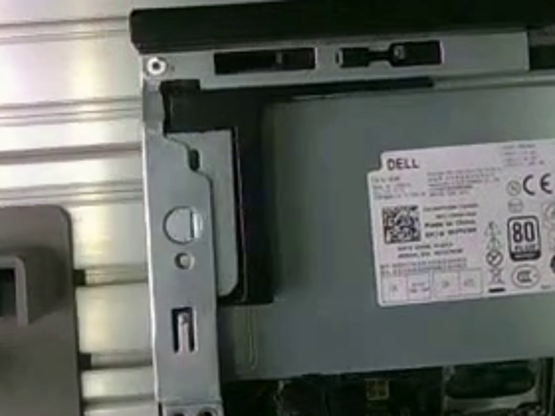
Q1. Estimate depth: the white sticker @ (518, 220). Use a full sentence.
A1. From the viewpoint of this photo, the white sticker @ (518, 220) is 8.6 inches away.

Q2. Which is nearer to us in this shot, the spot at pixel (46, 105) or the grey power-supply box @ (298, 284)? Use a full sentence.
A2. Looking at the spot at pixel (46, 105) and the grey power-supply box @ (298, 284), the camera sits closer to the grey power-supply box @ (298, 284).

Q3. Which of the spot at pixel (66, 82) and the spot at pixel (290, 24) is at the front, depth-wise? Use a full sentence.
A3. Of the two, the spot at pixel (66, 82) and the spot at pixel (290, 24), the one nearest the camera is the spot at pixel (290, 24).

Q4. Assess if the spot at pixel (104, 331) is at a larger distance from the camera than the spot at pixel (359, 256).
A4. Yes

